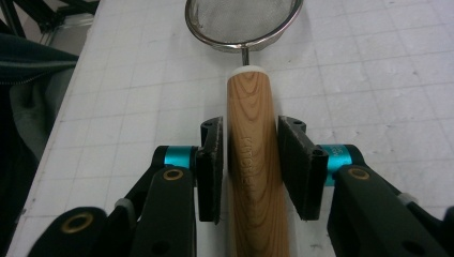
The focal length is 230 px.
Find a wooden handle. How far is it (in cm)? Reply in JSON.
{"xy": [257, 201], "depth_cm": 8.6}
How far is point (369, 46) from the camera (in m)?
0.135
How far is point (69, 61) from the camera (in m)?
0.289
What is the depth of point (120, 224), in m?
0.059
